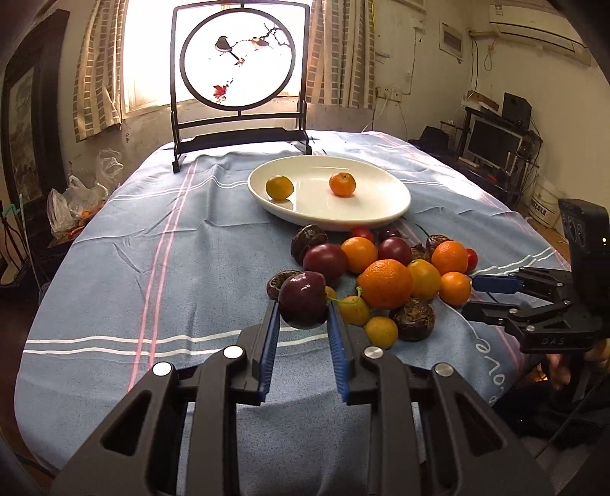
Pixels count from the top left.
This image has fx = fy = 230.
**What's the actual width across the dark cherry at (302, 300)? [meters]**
That'd be about 0.024 meters.

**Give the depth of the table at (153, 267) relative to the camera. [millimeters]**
That's 227 millimeters.

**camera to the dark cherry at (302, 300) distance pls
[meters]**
The dark cherry at (302, 300) sits about 0.110 meters away.

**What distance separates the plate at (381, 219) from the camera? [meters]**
Looks like 0.266 meters.

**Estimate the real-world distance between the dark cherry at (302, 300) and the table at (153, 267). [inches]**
Around 8.1 inches.

